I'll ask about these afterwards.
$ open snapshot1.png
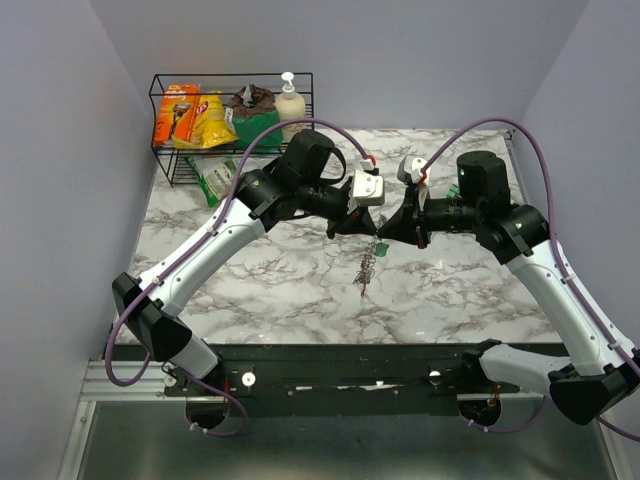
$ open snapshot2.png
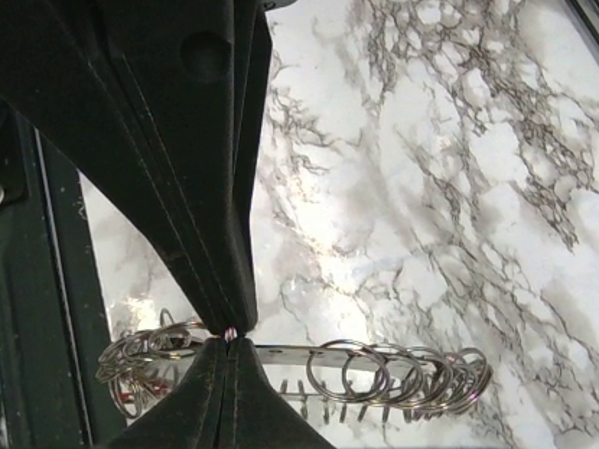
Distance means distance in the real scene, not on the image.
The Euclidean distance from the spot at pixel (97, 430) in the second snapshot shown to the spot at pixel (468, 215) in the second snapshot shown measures 350mm.
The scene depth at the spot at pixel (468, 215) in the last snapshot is 482mm.
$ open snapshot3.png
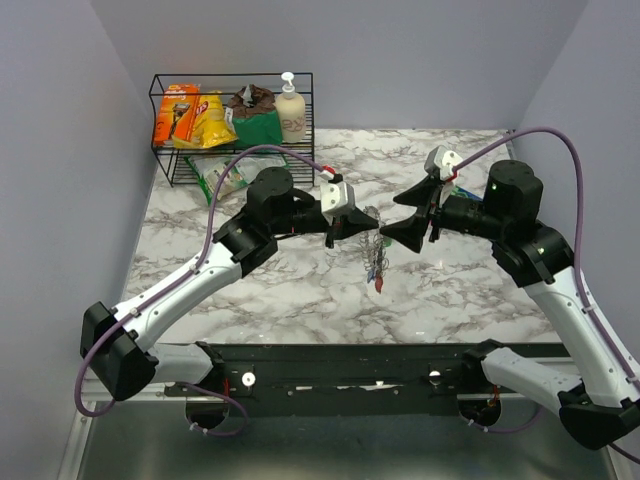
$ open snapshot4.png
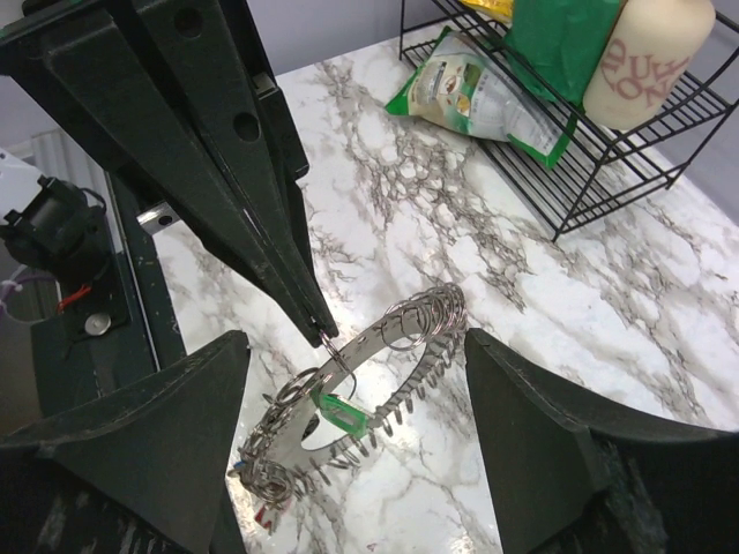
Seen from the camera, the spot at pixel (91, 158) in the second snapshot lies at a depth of 101mm.
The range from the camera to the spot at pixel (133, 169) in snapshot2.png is 104mm.
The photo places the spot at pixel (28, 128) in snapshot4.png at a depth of 696mm.
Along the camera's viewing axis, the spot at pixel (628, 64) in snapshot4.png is 429mm out.
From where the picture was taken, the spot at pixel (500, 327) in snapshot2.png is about 444mm away.
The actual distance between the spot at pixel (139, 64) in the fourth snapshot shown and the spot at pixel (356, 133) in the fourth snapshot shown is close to 592mm.
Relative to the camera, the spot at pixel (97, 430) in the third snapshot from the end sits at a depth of 431mm.
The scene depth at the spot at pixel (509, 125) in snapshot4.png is 584mm.
